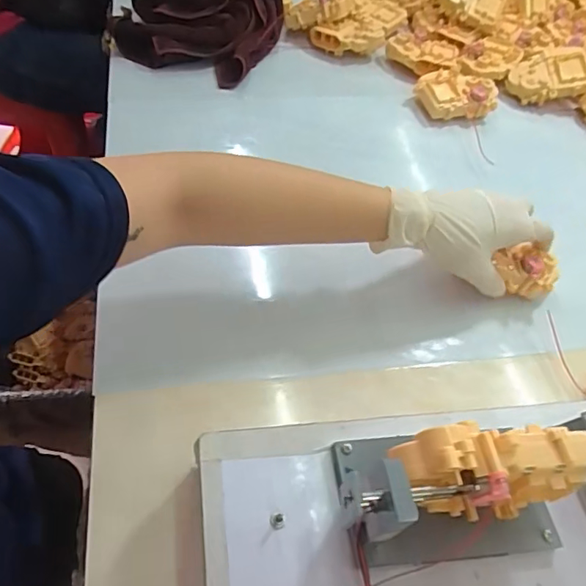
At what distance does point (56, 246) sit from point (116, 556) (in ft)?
0.738

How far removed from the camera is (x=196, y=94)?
0.652 metres

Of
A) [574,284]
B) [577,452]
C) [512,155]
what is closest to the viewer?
[577,452]

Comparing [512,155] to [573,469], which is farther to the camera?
[512,155]

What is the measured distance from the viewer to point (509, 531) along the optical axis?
301 mm

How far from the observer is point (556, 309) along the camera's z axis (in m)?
0.505

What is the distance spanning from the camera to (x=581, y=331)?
499mm

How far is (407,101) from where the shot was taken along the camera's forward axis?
0.676 meters

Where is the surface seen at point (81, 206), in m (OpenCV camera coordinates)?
(-0.121, -0.049, 0.272)

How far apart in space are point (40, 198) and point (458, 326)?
37.7 cm

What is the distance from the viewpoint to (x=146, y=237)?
0.349 m

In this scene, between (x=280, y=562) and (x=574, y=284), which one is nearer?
(x=280, y=562)

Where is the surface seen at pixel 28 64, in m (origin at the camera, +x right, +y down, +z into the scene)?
(-0.510, -0.440, 0.902)

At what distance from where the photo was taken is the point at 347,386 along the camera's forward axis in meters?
0.430

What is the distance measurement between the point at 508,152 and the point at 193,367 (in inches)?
18.59

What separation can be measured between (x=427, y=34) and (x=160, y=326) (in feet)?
1.921

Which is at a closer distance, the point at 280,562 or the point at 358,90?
the point at 280,562

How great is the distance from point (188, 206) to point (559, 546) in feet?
1.019

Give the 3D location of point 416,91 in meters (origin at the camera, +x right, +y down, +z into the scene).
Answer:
(0.159, -0.266, 0.671)

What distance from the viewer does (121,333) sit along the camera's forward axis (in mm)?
423

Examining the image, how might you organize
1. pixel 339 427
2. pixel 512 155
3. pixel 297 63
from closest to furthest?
1. pixel 339 427
2. pixel 512 155
3. pixel 297 63

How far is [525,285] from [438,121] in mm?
276

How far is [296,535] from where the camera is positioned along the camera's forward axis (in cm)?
29.6
